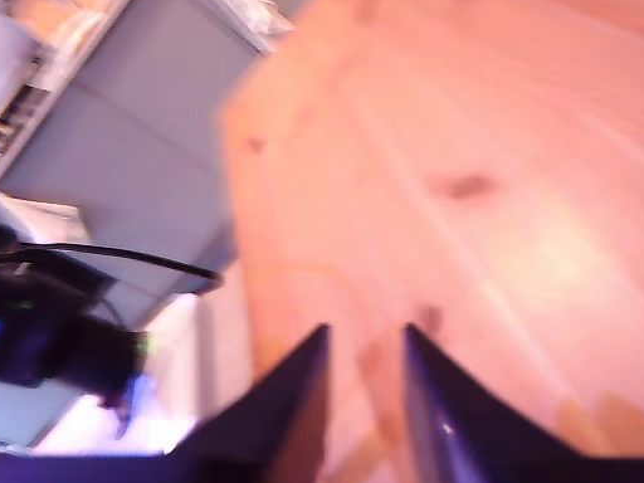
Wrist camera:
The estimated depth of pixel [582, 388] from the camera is 22.2 cm.
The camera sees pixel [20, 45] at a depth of 229.9 cm.
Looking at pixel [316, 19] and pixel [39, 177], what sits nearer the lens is pixel [316, 19].
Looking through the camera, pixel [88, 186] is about 214.6 cm away.
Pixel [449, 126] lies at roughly 38.0 cm from the camera.
